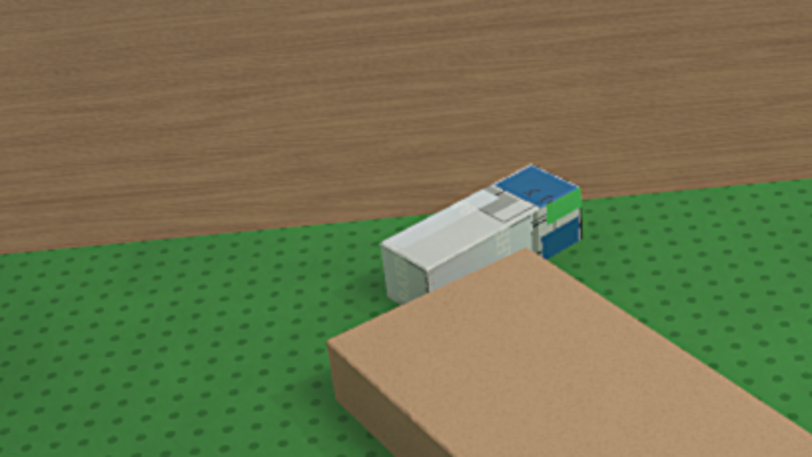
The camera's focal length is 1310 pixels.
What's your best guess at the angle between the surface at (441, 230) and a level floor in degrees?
0 deg

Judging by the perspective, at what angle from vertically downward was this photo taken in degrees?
58 deg

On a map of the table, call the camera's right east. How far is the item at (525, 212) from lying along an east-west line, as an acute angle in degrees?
39 deg

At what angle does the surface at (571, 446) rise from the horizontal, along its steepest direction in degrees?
0 deg

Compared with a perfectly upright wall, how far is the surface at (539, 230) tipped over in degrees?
0 deg

